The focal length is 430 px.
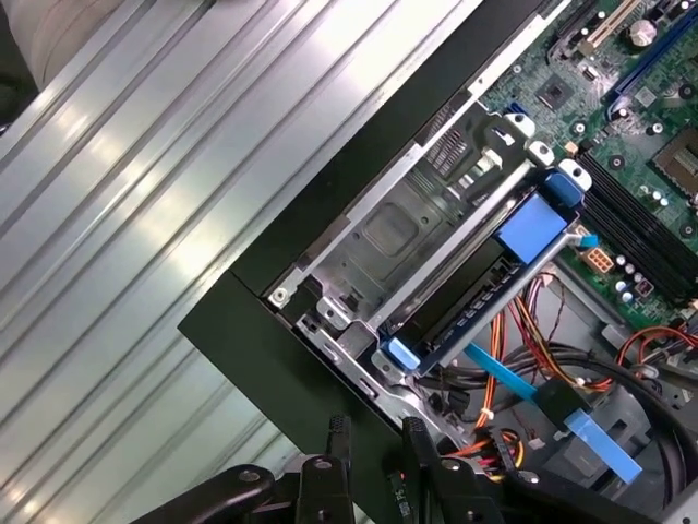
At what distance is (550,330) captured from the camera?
0.347m

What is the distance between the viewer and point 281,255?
18.7 cm

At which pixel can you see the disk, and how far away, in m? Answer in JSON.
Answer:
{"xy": [462, 302], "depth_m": 0.204}

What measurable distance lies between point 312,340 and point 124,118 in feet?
0.979

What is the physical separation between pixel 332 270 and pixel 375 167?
0.579 feet

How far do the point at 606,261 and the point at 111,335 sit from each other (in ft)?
1.349

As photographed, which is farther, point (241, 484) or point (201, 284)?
point (201, 284)

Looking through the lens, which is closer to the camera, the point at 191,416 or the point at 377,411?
the point at 377,411

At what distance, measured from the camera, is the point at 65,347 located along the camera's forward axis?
0.378 metres

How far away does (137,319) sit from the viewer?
37.5cm

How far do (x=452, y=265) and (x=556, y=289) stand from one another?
18.2 cm

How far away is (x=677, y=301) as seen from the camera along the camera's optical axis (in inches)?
12.76

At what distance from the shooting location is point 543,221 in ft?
0.647

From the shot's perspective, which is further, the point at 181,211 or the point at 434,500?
the point at 181,211

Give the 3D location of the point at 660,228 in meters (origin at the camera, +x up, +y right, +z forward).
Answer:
(0.030, 0.237, 0.325)

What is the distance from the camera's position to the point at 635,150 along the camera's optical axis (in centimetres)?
33.1

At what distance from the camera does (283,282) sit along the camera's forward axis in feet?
0.634

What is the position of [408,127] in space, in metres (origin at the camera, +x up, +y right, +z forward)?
(0.060, 0.025, 0.184)
